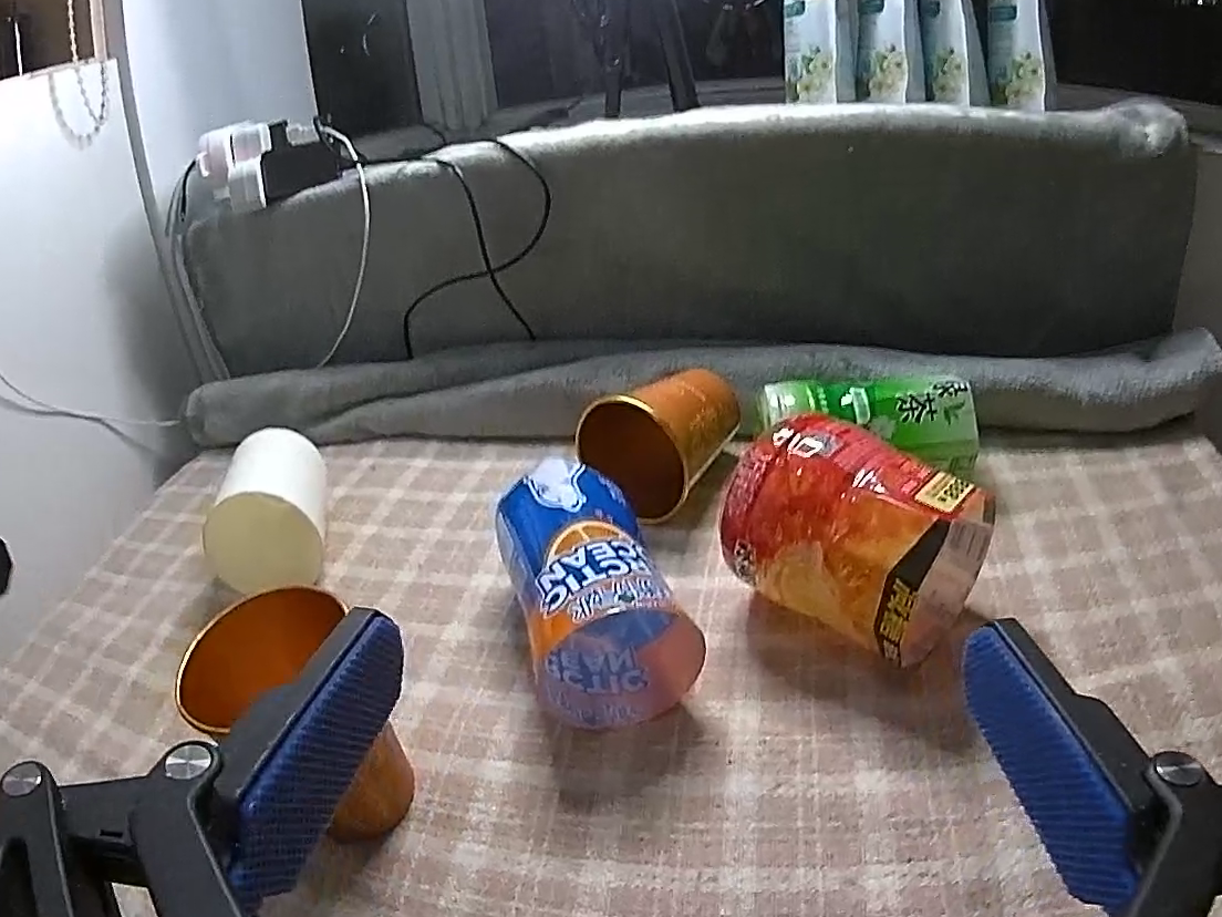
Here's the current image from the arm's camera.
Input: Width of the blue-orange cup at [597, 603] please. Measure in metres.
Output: Approximately 0.056 metres.
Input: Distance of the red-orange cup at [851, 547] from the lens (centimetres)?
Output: Its depth is about 24.3 centimetres.
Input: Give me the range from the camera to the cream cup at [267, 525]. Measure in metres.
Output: Roughly 0.320 metres from the viewpoint.
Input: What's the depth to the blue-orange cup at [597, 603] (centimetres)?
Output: I'd say 23.1 centimetres.
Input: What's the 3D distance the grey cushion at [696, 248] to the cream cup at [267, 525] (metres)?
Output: Estimated: 0.316 metres.
